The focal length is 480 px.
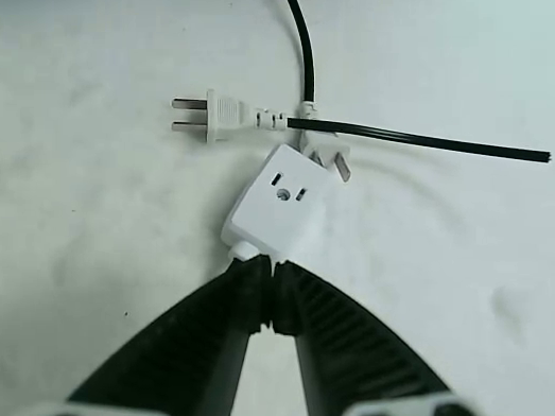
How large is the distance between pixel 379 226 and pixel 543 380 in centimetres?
10.6

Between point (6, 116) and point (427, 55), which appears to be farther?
point (427, 55)

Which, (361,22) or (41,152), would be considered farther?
(361,22)

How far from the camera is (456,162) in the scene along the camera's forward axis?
277 mm

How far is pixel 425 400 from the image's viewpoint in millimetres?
82

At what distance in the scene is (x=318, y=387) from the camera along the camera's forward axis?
0.090 meters

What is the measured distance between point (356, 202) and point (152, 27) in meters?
0.149

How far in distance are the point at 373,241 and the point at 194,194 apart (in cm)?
9.1

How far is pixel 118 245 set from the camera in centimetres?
21.1

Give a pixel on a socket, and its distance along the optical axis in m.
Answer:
(276, 201), 0.218 m

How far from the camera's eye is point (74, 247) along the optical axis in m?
0.205

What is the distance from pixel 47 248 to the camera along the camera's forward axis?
0.201m

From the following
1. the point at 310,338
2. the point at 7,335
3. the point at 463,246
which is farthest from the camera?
the point at 463,246

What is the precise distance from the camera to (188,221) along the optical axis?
0.226 metres

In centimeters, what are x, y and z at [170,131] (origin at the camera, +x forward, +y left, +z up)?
(24.2, 5.4, 3.9)

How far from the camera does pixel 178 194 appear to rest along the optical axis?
0.231m

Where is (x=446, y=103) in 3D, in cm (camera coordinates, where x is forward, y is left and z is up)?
(30.1, -10.6, 6.6)

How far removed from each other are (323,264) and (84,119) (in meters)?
0.133
